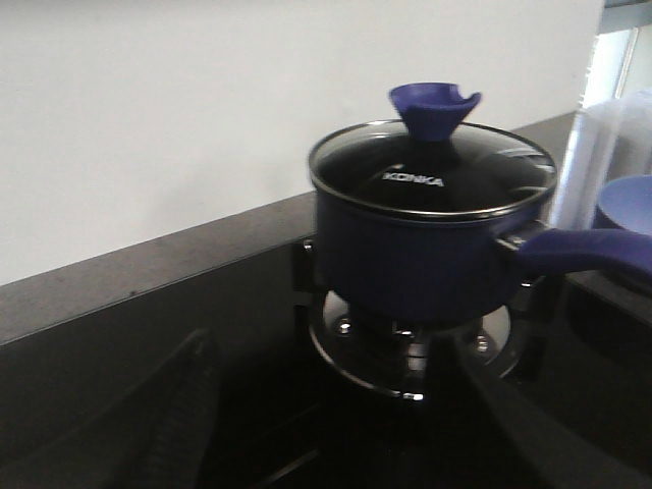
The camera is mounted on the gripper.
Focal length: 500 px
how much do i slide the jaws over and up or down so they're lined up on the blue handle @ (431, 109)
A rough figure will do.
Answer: Right by 0.07 m, up by 0.03 m.
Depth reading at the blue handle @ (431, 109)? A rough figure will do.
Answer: 0.31 m.
